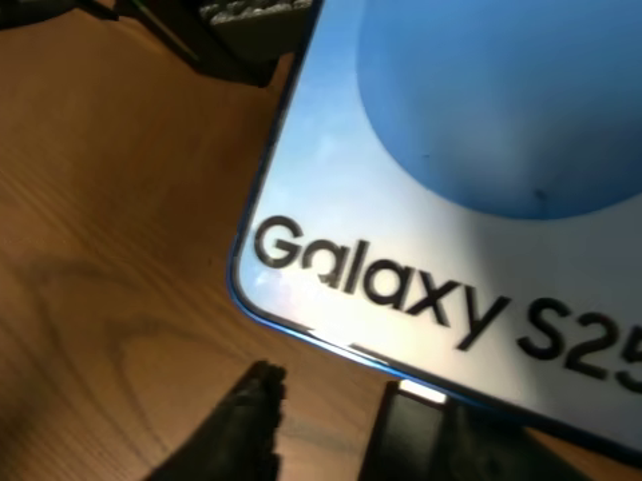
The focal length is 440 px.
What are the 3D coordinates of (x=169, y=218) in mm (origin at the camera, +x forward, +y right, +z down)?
(338, -116, -17)

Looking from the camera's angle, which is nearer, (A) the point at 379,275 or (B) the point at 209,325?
(A) the point at 379,275

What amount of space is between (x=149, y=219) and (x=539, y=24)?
32.5 cm

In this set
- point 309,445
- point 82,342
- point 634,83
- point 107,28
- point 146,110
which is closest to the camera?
point 634,83

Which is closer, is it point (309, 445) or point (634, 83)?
point (634, 83)

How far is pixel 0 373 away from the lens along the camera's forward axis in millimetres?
314

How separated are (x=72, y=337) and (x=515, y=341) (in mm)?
330

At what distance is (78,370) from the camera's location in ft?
1.00

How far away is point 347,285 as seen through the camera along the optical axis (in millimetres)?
66

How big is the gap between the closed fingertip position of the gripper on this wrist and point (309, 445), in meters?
0.19

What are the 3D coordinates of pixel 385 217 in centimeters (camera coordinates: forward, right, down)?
(6.6, 1.0, -0.4)

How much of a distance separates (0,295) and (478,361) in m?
0.38

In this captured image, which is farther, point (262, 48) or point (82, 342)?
point (82, 342)

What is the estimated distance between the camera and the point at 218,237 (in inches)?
12.77

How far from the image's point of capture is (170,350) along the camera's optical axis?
11.76 inches

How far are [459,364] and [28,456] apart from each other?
33.2 cm

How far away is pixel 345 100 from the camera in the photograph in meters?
0.07

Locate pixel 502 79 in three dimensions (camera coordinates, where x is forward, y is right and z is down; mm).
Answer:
(62, 26, -23)

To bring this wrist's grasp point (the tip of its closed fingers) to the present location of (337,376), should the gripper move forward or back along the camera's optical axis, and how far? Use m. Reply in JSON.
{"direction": "forward", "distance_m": 0.179}

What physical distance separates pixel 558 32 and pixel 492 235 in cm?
3.1

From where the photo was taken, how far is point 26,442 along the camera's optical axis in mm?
292

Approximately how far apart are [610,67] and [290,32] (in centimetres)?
6.5

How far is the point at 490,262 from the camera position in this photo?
2.41 inches

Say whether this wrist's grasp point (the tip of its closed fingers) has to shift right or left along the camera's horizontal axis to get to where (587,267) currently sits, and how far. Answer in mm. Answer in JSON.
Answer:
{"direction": "right", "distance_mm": 33}

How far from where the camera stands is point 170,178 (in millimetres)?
352

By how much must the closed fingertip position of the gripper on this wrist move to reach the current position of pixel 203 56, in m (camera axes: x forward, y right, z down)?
(0.017, -0.034, -0.082)

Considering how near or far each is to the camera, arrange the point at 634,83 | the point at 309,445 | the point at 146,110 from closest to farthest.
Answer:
the point at 634,83, the point at 309,445, the point at 146,110
